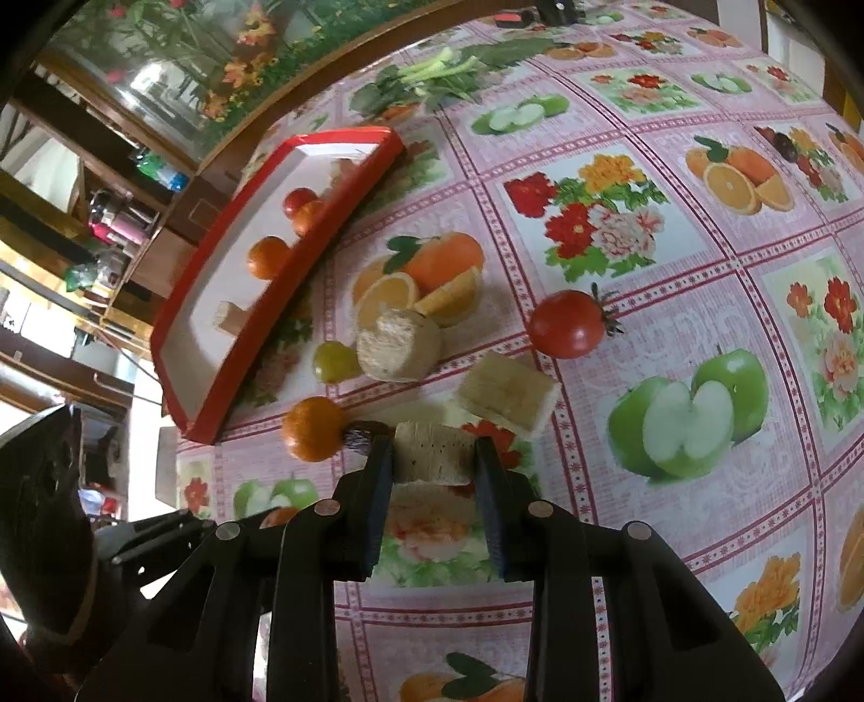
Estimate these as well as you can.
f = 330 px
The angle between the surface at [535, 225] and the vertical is 90°.
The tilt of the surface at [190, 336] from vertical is 85°.
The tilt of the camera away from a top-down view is 32°.
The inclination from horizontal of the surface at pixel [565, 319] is 17°.
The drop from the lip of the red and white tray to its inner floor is 27 millimeters.
